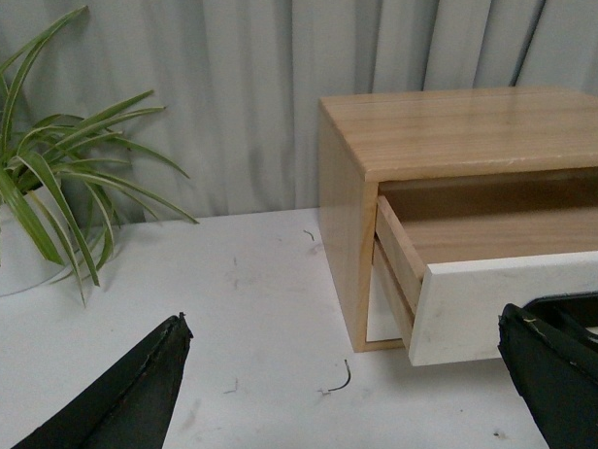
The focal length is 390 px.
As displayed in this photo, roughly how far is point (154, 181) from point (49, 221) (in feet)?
0.569

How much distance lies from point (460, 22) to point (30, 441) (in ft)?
1.915

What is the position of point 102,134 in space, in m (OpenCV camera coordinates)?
(-0.269, -0.123, 0.527)

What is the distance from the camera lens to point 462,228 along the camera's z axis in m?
0.368

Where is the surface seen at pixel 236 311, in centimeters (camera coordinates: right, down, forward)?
(-7.5, 10.4, 46.4)

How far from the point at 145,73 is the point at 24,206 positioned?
0.226 meters

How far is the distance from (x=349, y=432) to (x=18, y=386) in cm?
32.9

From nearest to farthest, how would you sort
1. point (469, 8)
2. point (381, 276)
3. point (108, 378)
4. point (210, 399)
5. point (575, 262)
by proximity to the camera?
point (108, 378) → point (575, 262) → point (381, 276) → point (210, 399) → point (469, 8)

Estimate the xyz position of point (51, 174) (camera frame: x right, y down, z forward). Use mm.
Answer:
(-265, -54, 412)

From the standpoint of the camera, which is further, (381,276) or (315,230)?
(315,230)

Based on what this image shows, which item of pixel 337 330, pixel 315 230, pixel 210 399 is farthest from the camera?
pixel 315 230

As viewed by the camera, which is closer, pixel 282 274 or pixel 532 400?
pixel 532 400

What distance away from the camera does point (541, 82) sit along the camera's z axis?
55.3 centimetres

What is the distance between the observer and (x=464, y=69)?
53.0 centimetres

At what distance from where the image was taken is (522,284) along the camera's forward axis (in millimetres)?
215

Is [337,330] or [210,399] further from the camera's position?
[337,330]

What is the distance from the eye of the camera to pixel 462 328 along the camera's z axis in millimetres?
230

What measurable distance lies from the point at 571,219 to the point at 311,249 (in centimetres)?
31.8

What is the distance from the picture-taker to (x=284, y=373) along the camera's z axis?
1.272 feet

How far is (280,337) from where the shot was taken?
427 mm

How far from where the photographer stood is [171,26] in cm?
48.8

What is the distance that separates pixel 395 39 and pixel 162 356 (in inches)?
21.09

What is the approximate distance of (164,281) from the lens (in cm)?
51.5
